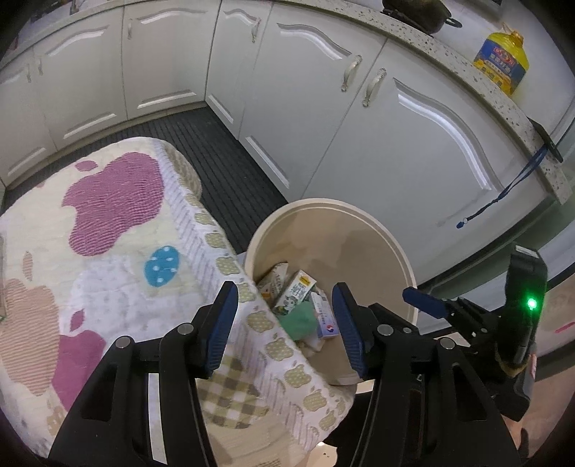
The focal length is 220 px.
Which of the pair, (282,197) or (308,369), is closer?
(308,369)

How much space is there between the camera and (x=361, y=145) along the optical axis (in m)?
0.482

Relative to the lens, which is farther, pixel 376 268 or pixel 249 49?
pixel 249 49

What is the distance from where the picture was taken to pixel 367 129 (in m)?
0.445

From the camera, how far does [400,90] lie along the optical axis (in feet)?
1.105

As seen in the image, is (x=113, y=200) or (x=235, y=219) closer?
(x=113, y=200)

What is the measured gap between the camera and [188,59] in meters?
0.774

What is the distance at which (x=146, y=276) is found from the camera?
0.147 metres

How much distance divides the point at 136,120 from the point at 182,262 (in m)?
1.211

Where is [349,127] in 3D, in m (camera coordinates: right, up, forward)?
(0.160, 0.263, 0.483)

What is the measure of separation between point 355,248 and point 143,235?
1.107 ft

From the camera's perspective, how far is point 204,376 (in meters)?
0.063

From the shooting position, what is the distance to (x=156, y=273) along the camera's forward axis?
0.494ft

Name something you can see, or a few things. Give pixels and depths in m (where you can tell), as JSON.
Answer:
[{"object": "green cloth", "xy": [300, 320], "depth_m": 0.413}, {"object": "yellow oil bottle", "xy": [501, 61]}, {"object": "round beige bin", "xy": [331, 206], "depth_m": 0.339}, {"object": "milk carton", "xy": [297, 289], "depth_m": 0.469}, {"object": "blue lanyard", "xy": [503, 194]}]

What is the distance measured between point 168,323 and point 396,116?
0.506 meters

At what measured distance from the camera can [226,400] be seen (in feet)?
0.392

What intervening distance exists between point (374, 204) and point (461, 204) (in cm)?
22.9

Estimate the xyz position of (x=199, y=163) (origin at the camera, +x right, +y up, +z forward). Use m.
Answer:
(-0.369, 0.310, 0.879)
